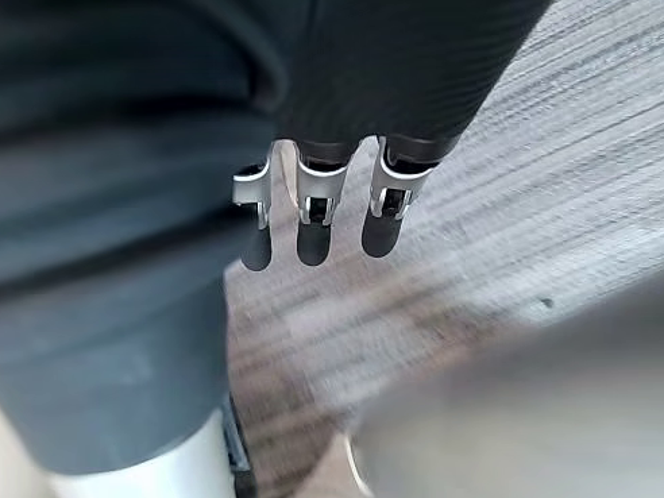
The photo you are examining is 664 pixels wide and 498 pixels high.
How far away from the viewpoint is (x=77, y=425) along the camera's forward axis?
2.21 inches

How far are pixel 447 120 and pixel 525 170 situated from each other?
0.456 metres

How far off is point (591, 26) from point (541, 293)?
0.316m

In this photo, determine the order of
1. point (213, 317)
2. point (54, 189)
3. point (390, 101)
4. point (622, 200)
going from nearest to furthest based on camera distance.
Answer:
point (54, 189)
point (213, 317)
point (390, 101)
point (622, 200)

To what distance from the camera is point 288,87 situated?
73 mm

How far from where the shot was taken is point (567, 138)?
510mm

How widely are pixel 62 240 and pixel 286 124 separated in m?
0.060

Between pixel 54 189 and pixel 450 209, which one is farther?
pixel 450 209

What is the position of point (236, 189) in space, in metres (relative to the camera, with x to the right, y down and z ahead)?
(-0.033, -0.020, 0.141)

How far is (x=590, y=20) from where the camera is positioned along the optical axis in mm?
536

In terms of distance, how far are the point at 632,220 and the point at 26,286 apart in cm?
55.4

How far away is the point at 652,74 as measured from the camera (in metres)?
0.506

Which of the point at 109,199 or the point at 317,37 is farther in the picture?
the point at 317,37

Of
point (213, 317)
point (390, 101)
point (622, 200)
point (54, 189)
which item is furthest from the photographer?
point (622, 200)

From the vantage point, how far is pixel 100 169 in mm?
47

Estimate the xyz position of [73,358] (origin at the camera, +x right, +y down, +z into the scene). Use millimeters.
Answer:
(-36, 15, 52)

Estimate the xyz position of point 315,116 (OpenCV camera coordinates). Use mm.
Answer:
(-4, -29, 95)

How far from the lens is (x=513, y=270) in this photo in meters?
0.488

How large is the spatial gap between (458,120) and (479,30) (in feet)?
0.094

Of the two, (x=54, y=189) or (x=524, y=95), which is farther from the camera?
(x=524, y=95)

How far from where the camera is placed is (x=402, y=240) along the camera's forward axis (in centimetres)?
52.3

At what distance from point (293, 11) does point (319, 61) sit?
0.018 meters

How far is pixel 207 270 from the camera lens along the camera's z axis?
0.062 m
